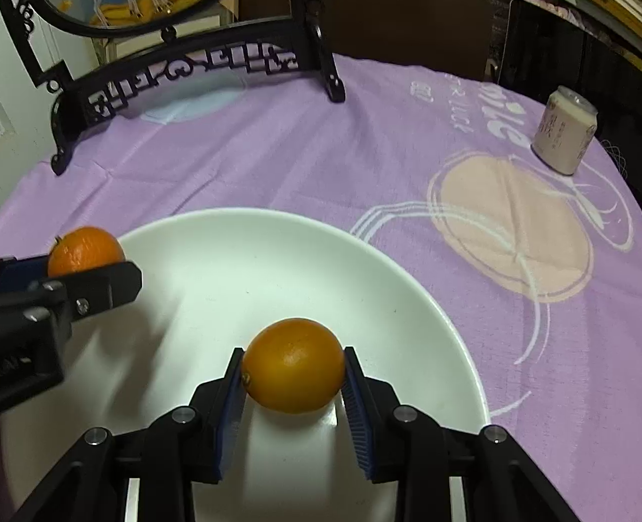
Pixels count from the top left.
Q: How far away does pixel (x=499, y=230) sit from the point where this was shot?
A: 20.5 cm
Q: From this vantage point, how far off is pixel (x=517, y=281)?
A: 18.0 cm
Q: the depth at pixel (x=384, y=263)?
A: 14.7 cm
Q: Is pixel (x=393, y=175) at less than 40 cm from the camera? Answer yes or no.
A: Yes
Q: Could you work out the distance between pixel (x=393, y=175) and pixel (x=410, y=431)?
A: 20.9 cm
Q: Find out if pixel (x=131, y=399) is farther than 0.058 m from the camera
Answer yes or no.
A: Yes
